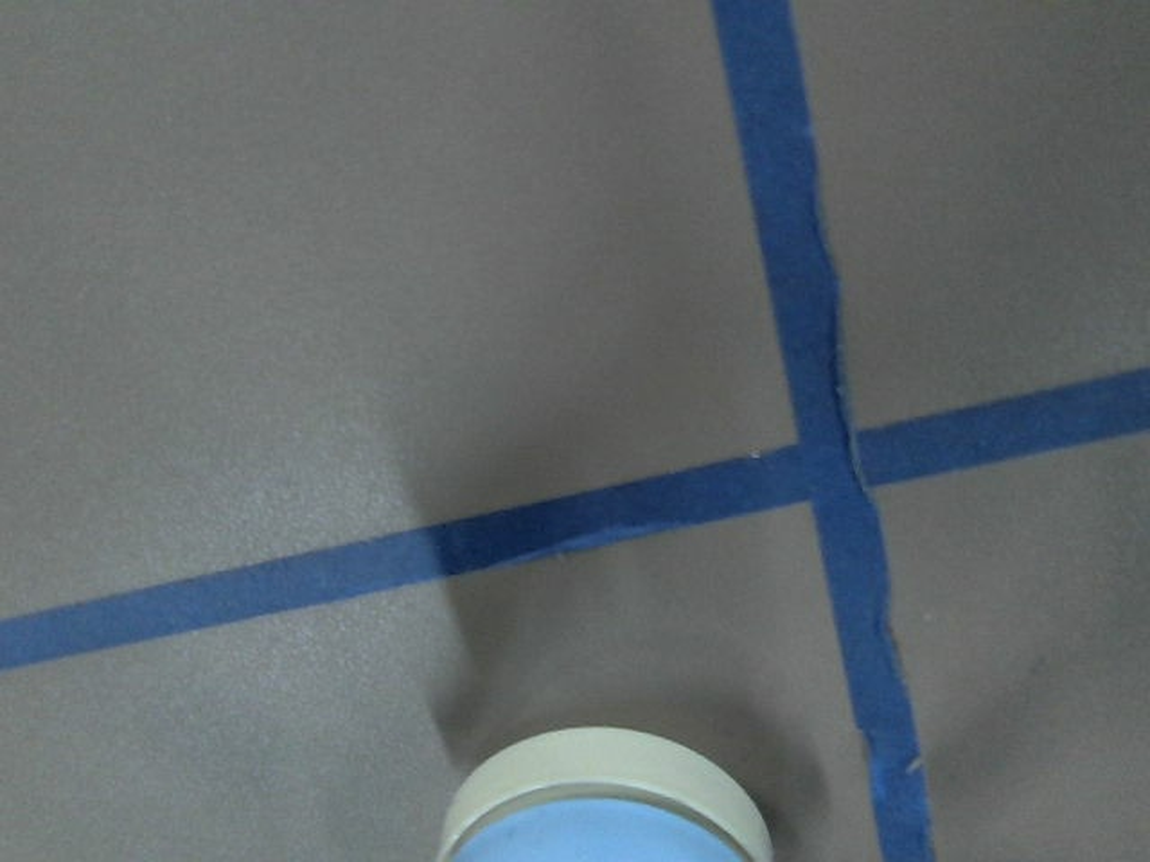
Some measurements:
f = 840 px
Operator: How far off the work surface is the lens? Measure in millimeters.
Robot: roughly 140mm
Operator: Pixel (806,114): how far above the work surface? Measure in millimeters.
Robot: roughly 0mm
